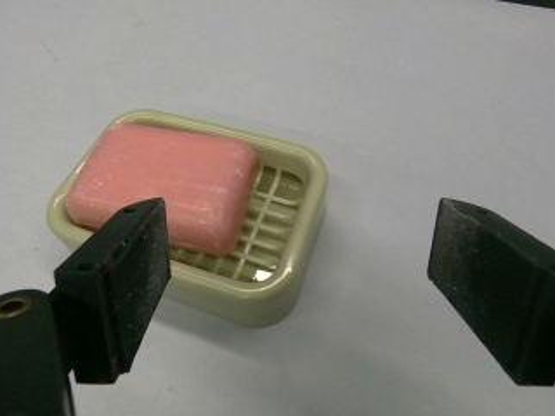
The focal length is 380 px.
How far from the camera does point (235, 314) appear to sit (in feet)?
0.54

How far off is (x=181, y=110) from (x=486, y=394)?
0.23 metres

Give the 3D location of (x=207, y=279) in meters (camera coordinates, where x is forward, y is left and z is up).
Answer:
(0.152, 0.028, -0.029)

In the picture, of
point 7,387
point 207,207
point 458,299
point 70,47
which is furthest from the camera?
point 70,47

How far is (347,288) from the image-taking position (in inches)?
7.15

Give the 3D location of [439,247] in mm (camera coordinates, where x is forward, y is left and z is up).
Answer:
(97, -41, -10)

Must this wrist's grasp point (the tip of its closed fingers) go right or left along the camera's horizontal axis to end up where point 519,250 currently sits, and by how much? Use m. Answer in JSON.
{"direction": "right", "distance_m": 0.040}

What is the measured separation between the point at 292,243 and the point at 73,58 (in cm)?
24.3

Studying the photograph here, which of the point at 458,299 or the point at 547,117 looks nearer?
the point at 458,299

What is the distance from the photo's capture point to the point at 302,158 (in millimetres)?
185

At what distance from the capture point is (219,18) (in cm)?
30.5

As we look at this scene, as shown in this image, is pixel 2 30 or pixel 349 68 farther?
pixel 2 30

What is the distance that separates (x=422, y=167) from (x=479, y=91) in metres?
0.08

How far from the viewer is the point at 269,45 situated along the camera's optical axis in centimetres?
28.3

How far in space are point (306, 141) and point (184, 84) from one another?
10.0 cm

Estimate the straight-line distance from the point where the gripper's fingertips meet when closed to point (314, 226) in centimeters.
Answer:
6.4

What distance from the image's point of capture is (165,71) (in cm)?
27.2

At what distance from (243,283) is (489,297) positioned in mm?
93

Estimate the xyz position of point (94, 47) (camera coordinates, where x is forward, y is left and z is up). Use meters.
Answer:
(0.290, 0.143, 0.126)

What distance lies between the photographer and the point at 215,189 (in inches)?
6.29

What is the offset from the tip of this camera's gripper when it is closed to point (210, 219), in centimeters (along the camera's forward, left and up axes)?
(4.2, 3.3, 0.2)

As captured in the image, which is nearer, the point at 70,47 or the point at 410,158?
the point at 410,158

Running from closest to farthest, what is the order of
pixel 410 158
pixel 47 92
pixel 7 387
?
pixel 7 387 < pixel 410 158 < pixel 47 92

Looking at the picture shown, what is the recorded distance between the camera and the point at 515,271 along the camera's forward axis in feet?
0.24

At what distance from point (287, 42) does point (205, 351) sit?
22.7 cm

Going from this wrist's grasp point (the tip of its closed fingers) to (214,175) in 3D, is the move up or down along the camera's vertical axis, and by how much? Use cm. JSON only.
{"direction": "up", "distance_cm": 2.0}

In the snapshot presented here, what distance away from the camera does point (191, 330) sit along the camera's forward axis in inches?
6.79
